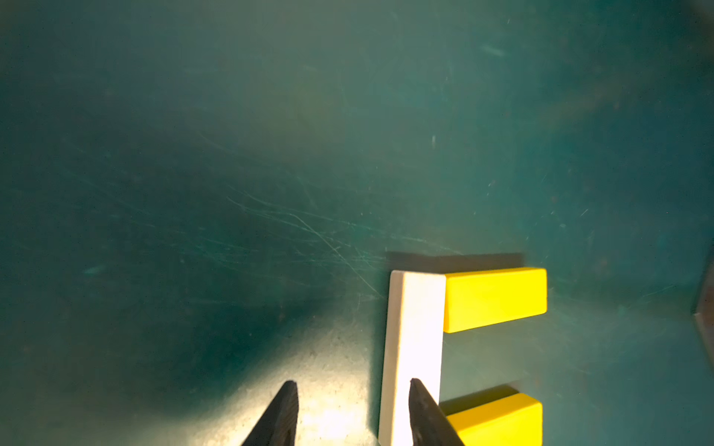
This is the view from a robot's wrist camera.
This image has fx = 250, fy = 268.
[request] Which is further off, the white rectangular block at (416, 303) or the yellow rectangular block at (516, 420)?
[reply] the yellow rectangular block
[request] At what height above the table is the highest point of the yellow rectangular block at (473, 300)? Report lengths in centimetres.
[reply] 1.5 cm
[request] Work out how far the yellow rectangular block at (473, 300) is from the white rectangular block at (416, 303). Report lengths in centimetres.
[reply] 4.1 cm
